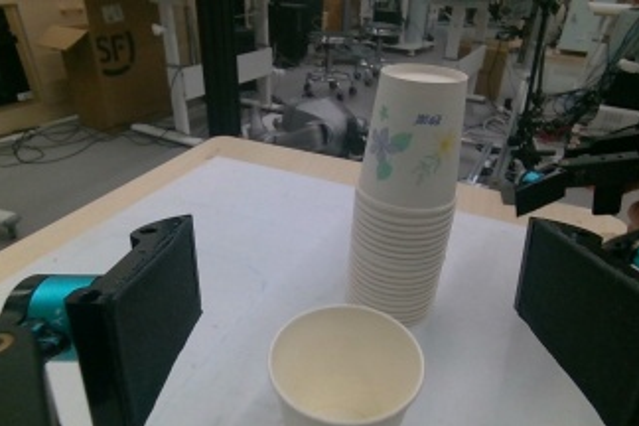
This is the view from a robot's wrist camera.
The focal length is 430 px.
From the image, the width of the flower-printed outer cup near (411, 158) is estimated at 56 millimetres.
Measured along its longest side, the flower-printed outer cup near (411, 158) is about 87 millimetres.
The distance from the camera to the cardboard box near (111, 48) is 2136 millimetres.
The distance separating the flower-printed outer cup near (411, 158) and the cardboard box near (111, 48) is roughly 2352 millimetres.
